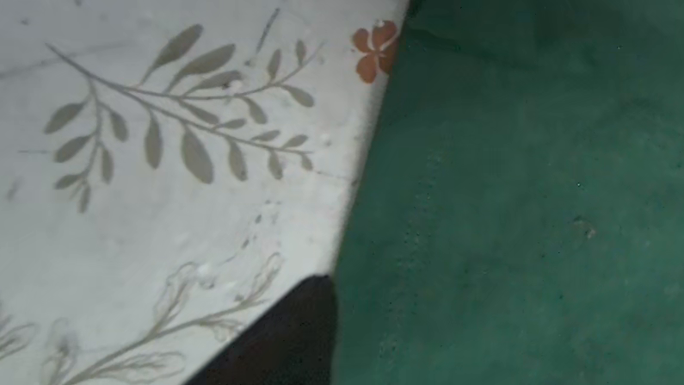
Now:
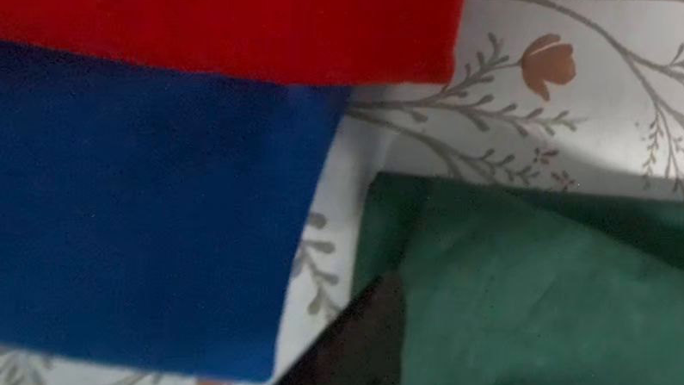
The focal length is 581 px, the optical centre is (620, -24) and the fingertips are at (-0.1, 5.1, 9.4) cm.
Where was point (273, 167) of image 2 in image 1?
out of view
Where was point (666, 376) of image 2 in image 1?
[654, 10]
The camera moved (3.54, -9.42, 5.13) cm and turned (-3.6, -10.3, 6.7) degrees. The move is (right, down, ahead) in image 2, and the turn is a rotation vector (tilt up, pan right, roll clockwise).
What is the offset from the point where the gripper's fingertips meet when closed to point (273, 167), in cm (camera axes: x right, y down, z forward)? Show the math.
Match in image 1: out of view, so can't triangulate
Estimated depth ≈ 11.5 cm
Right of the camera ≈ -6.9 cm
Down from the camera ≈ 3.5 cm
From the fingertips = (right, down, depth) − fingertips = (-6.9, 3.5, 11.5) − (-0.1, 5.1, 9.4) = (-6.8, -1.6, 2.1) cm
Between the fingers? no
